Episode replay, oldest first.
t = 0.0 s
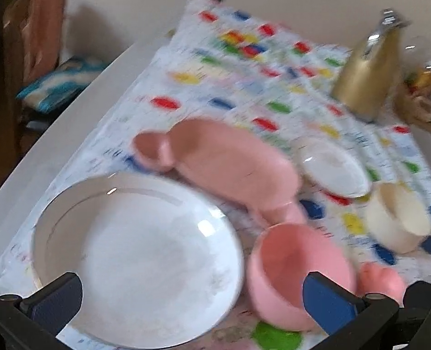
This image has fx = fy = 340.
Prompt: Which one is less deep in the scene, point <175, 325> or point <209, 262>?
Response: Point <175, 325>

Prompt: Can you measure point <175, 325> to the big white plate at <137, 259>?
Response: 7.9 centimetres

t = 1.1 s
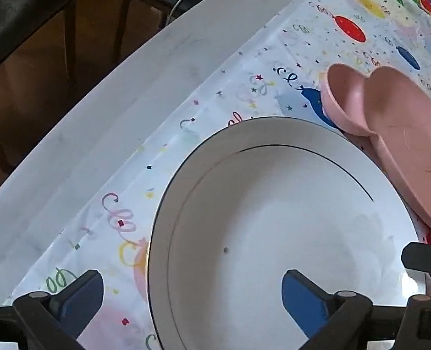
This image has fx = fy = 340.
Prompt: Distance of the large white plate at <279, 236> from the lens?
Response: 21.7 centimetres

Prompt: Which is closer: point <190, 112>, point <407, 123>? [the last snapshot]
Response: Point <190, 112>

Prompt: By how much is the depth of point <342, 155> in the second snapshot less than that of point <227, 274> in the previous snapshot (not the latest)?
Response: 8.6 centimetres

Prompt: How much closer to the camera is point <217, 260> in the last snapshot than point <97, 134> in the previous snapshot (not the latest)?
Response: 27.7 centimetres

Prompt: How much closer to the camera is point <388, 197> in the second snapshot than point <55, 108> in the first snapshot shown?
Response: 69.2 centimetres

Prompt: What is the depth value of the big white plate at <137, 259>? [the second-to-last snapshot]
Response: 33.7 centimetres

